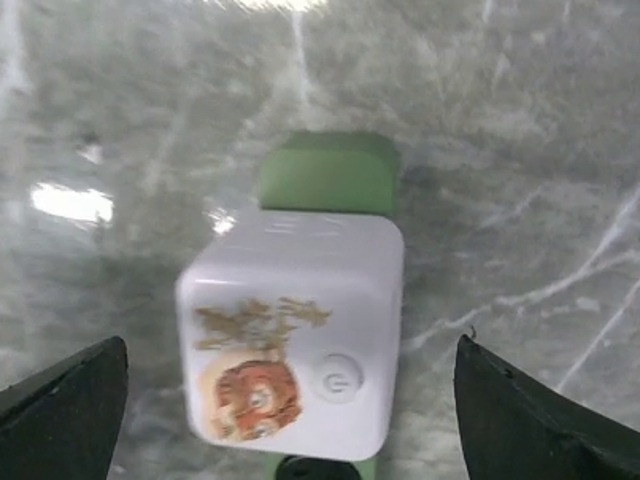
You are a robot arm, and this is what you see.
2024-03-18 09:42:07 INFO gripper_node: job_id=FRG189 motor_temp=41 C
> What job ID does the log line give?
The job ID in the log line is FRG189.
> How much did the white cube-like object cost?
Can't tell from the photo.
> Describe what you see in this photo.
A white, rounded, cube-like object with a power symbol and a worn cartoon picture sits on a grey marbled surface. A green piece shows behind it and a little below it. Two dark gripper fingers reach in from the lower left and right corners.
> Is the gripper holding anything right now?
No, the gripper's dark fingers are open and not holding anything.
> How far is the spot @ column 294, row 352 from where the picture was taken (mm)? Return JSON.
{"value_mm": 161}
